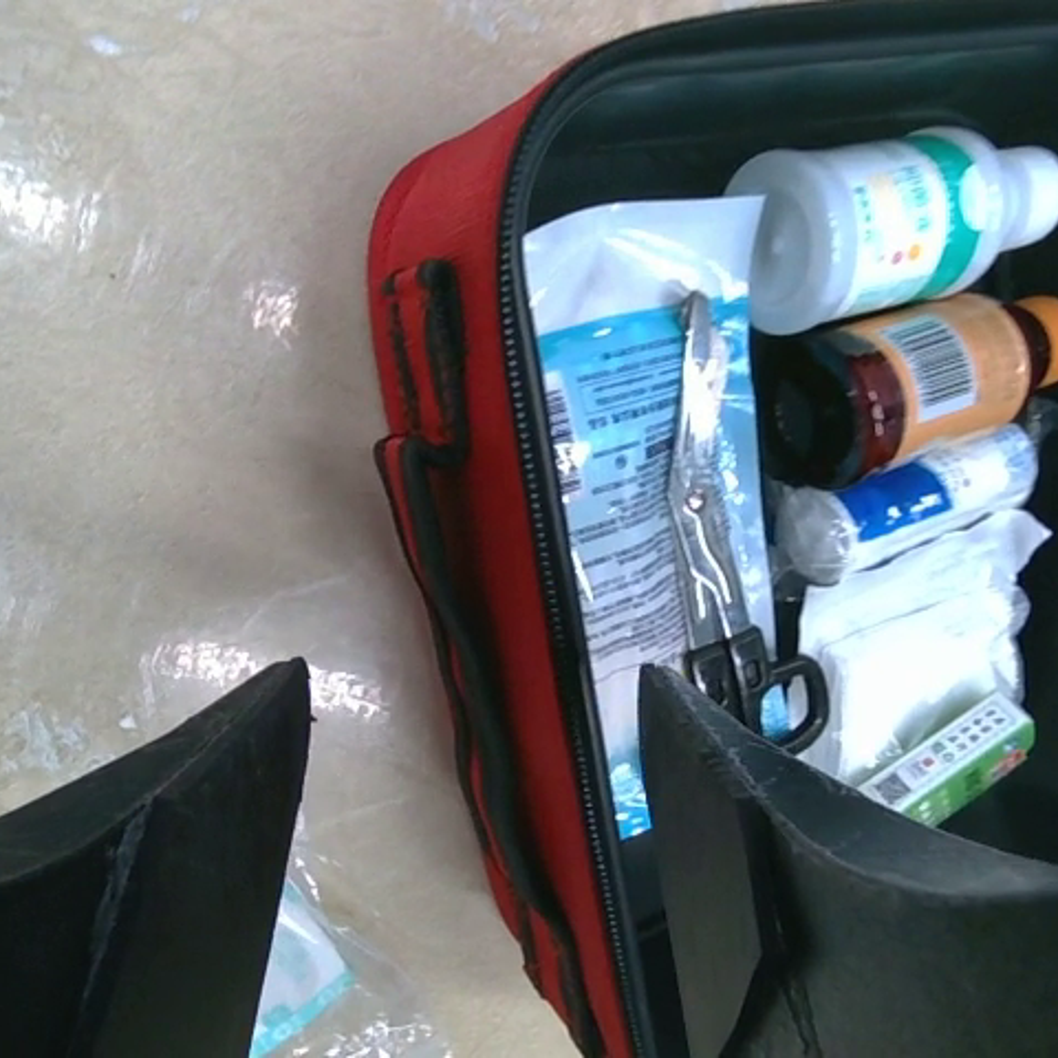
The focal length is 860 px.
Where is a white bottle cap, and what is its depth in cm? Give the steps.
Pixel: (1037, 175)
Edges: (1033, 147), (1038, 238)
Size in the image = √((1038 − 1033)² + (238 − 147)²) = 91 px
Actual size ≈ 2.5 cm
Distance from the camera = focal length × actual size ÷ size in the image = 860 × 2.5 ÷ 91 = 23.6 cm
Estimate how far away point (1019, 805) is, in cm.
30.3
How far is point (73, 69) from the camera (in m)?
0.181
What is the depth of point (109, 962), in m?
0.073
